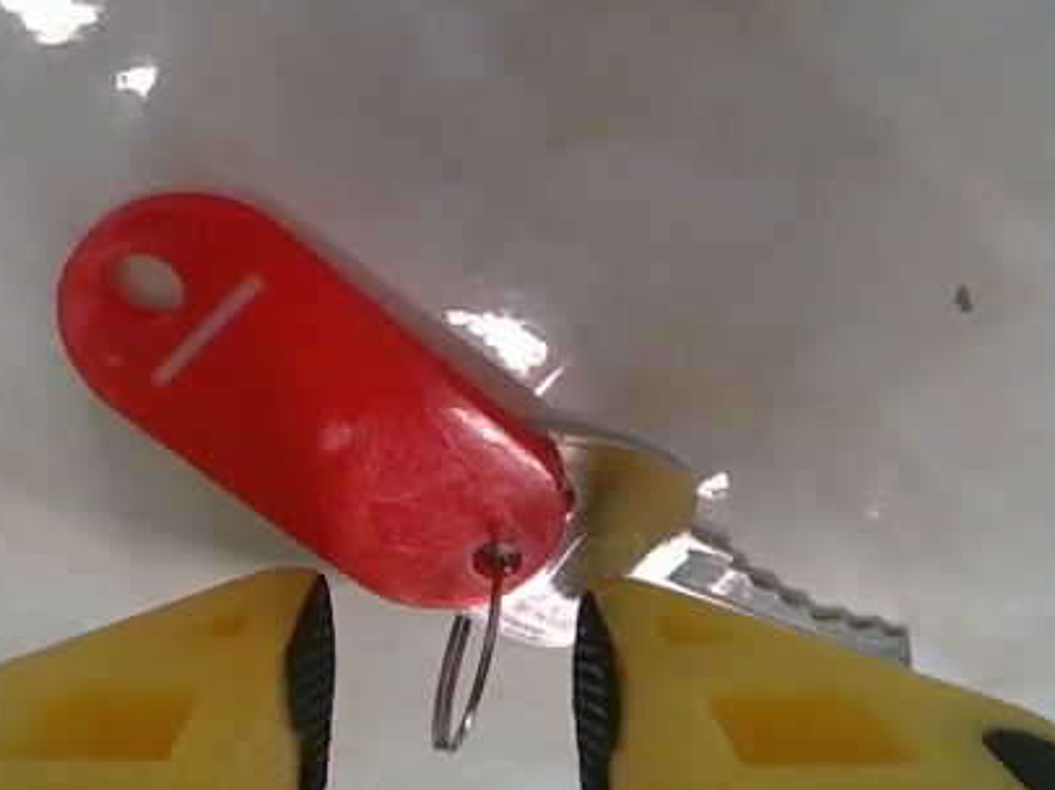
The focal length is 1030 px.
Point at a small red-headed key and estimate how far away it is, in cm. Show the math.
Pixel: (274, 378)
Edge pixels: (92, 232), (524, 578)
Span in the image = √((524 - 92)² + (578 - 232)²) = 553 px
Actual span ≈ 4.9 cm
Depth = focal length × actual span / span in the image = 1030 × 4.9 / 553 = 9.1 cm
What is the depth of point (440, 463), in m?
0.09
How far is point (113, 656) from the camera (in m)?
0.07
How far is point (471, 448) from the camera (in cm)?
8.7
